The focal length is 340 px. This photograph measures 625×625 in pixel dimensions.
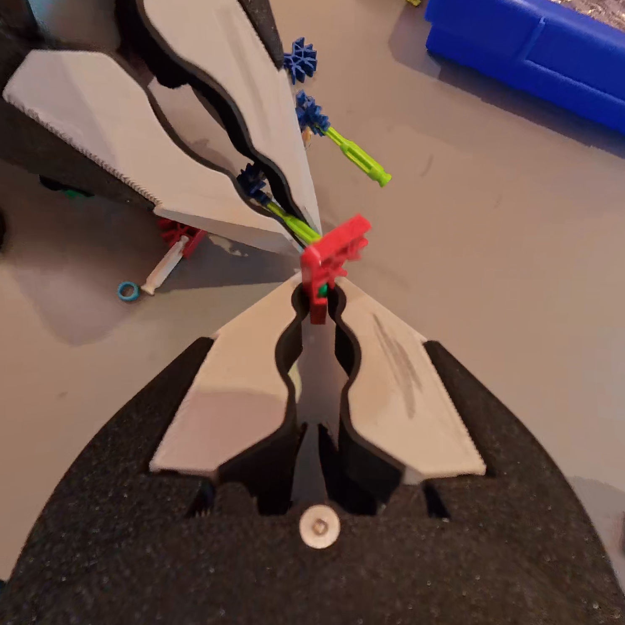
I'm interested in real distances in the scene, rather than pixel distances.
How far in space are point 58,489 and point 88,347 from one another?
109mm

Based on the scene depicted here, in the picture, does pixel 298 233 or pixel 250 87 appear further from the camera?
pixel 298 233

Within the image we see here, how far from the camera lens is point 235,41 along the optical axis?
9.9 centimetres

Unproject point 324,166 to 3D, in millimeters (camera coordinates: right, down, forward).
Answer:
(8, -86, 197)

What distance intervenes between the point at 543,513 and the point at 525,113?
0.866 feet

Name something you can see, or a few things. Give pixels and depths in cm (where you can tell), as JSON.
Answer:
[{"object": "red angled connector", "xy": [333, 253], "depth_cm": 11.1}, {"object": "blue ring", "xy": [128, 292]}, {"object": "blue bin", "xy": [551, 35], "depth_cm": 18.4}, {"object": "white rod", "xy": [177, 248], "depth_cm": 16.6}]

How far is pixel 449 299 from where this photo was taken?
0.179 m

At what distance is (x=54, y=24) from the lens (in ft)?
0.322

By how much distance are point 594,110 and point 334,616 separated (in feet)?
0.996

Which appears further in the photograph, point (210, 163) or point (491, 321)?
point (491, 321)

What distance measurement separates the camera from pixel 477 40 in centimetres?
20.1

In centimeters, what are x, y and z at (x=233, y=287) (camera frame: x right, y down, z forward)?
(-3.9, -1.3, 17.0)

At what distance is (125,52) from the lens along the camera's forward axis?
0.115 m

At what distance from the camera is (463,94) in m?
0.226

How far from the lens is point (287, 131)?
117 millimetres

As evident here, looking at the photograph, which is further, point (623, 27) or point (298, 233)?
point (623, 27)

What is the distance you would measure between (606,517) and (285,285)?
18.2cm

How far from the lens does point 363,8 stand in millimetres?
241
